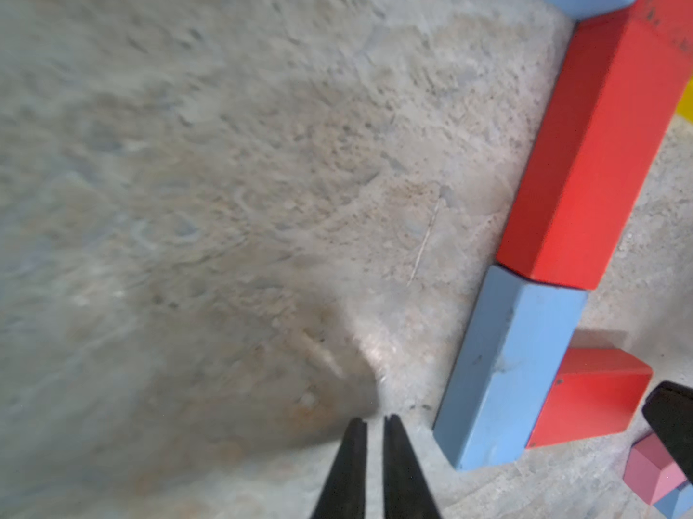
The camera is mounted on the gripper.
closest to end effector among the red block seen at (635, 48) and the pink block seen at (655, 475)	the red block
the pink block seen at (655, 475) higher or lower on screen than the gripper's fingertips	lower
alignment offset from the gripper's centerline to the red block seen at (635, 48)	right by 60mm; up by 92mm
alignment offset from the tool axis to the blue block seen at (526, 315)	right by 43mm; up by 29mm
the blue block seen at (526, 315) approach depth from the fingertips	11mm
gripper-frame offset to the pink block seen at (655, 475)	right by 153mm; down by 98mm; forward by 41mm
